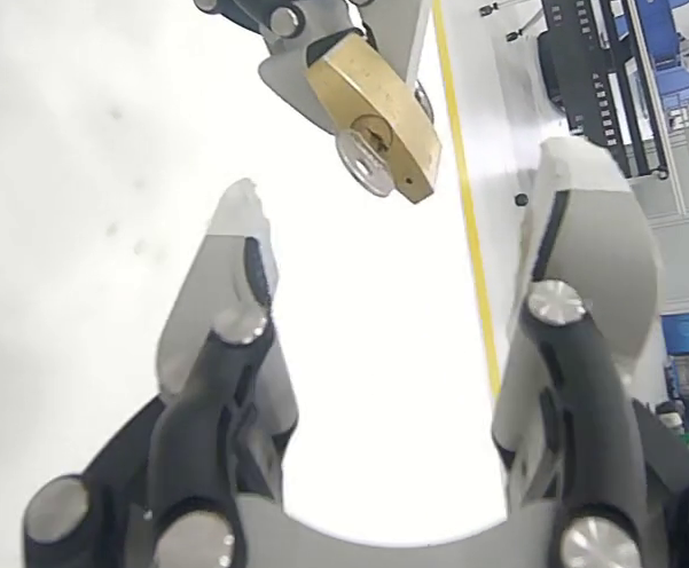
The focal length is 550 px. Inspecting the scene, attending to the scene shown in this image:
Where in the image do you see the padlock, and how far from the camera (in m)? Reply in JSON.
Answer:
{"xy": [378, 102], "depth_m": 0.142}

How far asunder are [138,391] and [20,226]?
0.331 ft

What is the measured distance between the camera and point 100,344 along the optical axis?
283mm

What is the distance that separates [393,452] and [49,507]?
407 mm

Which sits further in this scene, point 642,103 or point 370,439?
point 642,103

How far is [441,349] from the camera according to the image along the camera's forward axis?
1.784 ft

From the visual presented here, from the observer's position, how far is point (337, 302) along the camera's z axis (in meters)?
0.429

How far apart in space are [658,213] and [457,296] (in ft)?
9.103

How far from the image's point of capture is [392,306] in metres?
0.485

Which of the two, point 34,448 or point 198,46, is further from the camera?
point 198,46

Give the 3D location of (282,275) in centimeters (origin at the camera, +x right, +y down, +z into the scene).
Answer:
(-4.0, -0.6, 38.4)

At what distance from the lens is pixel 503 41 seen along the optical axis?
301.2 centimetres

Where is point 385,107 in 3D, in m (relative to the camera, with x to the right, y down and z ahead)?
(0.012, -0.047, 0.143)

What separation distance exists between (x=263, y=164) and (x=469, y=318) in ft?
1.038

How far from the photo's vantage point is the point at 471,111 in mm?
2459

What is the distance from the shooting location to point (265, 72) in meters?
0.152

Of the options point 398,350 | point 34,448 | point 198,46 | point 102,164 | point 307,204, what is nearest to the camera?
point 34,448

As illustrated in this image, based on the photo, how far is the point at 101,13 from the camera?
0.289 metres
